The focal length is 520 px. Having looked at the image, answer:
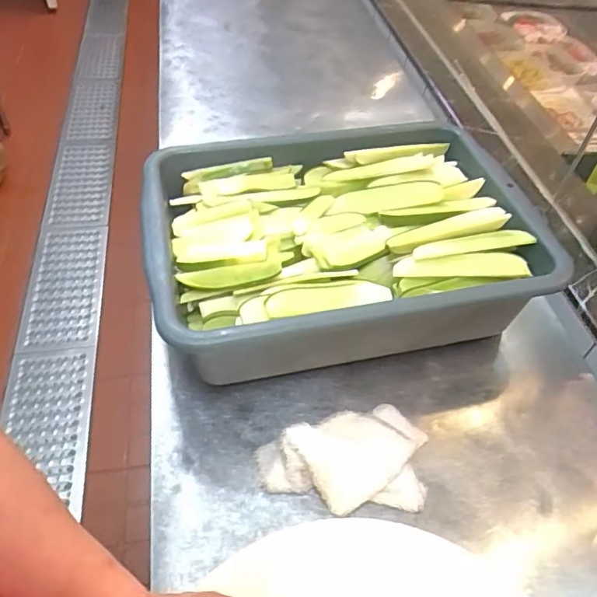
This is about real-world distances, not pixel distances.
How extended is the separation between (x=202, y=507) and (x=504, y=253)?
501mm

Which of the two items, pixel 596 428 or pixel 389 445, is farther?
pixel 596 428

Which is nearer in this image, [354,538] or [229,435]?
[354,538]

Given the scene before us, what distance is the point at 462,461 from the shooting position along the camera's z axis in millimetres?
640

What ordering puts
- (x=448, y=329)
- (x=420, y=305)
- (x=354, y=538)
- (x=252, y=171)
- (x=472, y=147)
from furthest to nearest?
(x=472, y=147), (x=252, y=171), (x=448, y=329), (x=420, y=305), (x=354, y=538)

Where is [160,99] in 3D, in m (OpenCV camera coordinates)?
(-0.315, -0.455, 1.191)

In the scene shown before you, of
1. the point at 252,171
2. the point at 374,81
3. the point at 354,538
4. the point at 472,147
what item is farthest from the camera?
the point at 374,81

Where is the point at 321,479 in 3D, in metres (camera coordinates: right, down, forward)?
(0.025, 0.198, 0.571)

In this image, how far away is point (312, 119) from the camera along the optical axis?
1206 millimetres

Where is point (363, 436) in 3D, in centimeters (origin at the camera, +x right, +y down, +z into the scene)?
(7.5, 15.9, 60.3)

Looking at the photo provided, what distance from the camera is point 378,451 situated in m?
0.59

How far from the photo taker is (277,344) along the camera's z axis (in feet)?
1.91

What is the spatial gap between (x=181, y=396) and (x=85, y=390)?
39.87 inches

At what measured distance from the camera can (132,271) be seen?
2.01 m

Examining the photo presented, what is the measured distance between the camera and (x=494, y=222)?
72.9cm

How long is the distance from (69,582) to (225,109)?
1.00 meters

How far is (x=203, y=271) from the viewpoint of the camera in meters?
0.63

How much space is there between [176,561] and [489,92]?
1.39m

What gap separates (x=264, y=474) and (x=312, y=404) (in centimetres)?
11.8

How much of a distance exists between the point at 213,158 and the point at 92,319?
112.6cm

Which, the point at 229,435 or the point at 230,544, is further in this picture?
the point at 229,435

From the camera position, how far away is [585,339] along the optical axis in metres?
0.79

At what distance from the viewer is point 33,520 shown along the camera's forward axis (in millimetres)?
349
